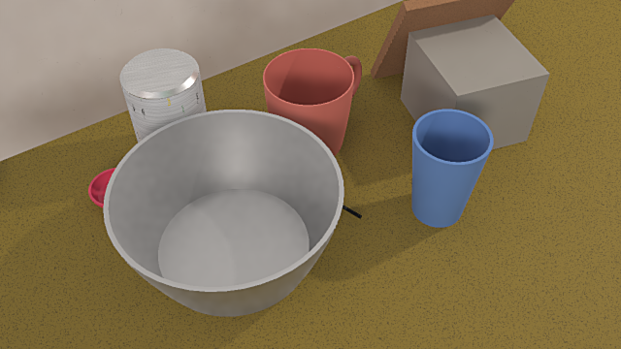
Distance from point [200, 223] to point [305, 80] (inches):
7.5
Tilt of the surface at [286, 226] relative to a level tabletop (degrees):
0
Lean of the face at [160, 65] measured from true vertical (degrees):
90
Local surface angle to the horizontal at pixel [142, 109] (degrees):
90
